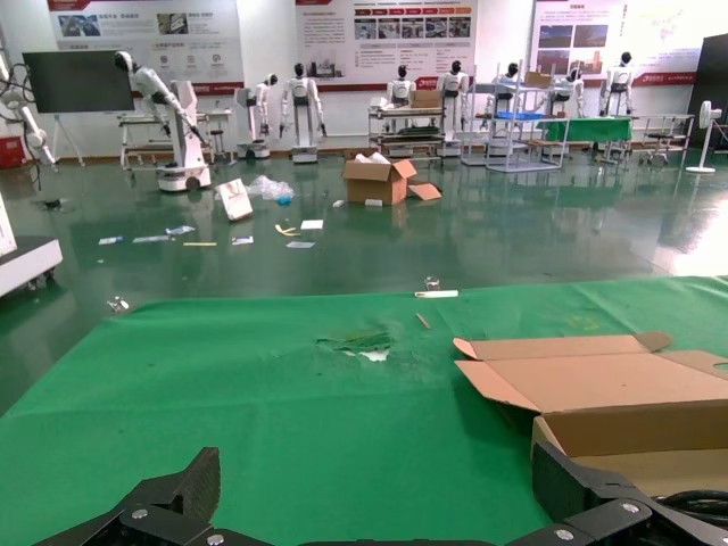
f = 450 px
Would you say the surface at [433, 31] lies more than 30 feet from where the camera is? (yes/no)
No
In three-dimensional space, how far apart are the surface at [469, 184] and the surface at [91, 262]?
11.7 feet
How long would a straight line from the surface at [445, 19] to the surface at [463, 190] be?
8.0 feet
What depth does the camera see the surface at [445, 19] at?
17.9 feet
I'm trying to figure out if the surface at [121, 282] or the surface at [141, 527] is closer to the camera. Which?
The surface at [141, 527]
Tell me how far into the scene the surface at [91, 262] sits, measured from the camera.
9.7 feet
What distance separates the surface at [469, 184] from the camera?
15.6 feet
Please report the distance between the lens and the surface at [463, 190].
15.0 feet
